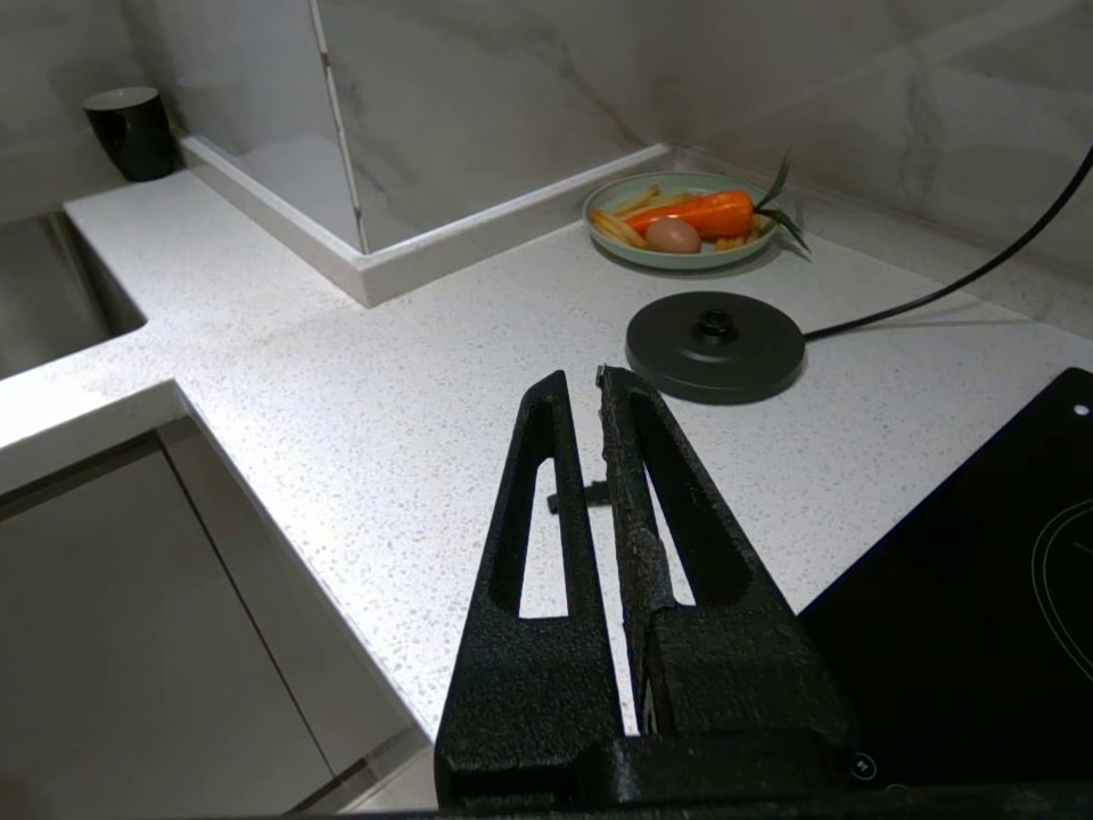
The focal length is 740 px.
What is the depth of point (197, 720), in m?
0.85
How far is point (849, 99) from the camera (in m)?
0.67
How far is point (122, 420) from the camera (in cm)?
60.7
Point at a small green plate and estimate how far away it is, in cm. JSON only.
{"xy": [674, 180], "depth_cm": 82.1}
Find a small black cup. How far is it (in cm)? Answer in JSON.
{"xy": [122, 109], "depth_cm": 89.7}
